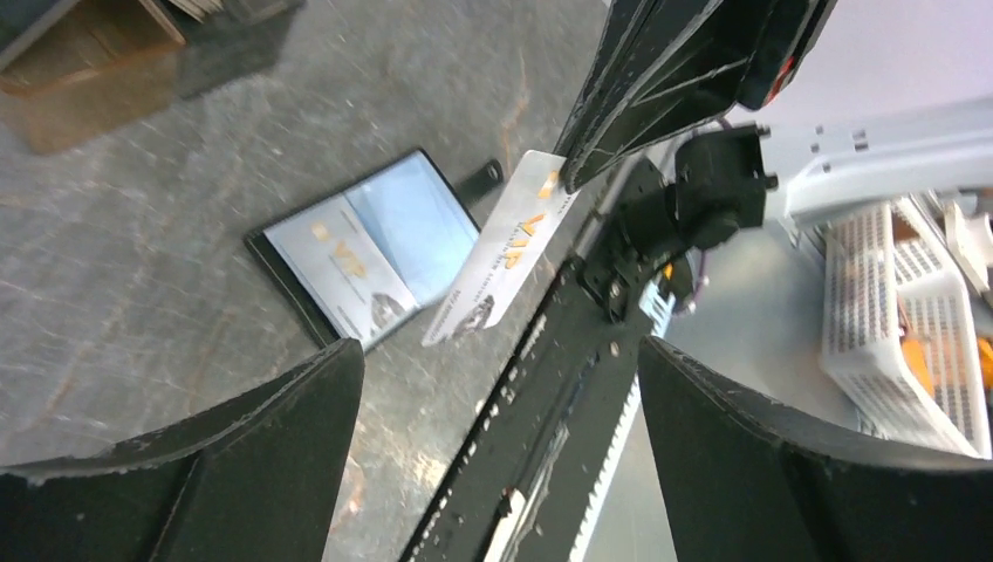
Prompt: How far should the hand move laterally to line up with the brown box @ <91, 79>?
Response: 231mm left

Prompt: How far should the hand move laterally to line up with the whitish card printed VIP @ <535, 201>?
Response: 14mm right

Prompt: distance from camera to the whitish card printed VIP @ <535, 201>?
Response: 186mm

